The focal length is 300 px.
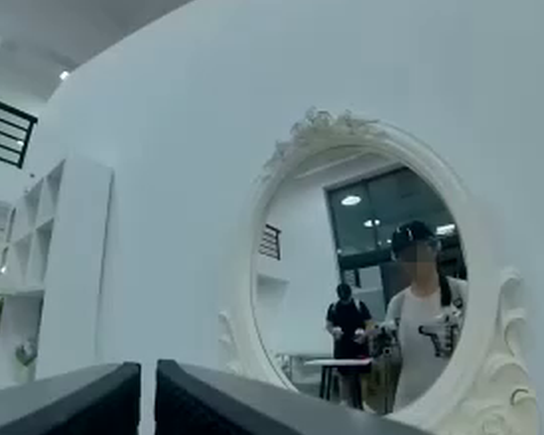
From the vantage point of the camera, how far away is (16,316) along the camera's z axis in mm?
1083

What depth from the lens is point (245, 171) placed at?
2.841 feet

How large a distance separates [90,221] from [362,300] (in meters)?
1.074

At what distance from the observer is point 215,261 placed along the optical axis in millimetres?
832

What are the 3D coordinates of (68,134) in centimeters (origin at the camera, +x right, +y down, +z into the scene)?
(-146.3, -64.8, 182.0)

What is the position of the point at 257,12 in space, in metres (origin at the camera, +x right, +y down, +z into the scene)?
(-0.009, -0.764, 1.030)

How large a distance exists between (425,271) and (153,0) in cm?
488.3

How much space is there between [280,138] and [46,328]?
3.357 ft

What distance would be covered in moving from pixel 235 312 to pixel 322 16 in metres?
0.884

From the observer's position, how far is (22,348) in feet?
3.286

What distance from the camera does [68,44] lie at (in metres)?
3.565

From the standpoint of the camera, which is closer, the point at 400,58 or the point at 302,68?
the point at 400,58

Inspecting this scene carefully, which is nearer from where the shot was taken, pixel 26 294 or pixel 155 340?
pixel 155 340

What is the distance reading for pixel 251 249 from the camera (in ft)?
2.511

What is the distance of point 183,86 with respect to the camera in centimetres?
115.1

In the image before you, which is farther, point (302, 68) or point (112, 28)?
point (112, 28)

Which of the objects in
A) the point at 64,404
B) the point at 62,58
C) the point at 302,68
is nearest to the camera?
the point at 64,404

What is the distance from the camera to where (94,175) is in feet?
3.902

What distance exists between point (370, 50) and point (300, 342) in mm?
727

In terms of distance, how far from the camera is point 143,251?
100.1 cm

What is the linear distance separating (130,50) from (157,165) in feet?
3.612

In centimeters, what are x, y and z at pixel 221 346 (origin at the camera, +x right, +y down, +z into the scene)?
(-11.0, 31.7, 70.3)

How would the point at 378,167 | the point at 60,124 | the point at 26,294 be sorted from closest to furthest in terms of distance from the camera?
1. the point at 378,167
2. the point at 26,294
3. the point at 60,124
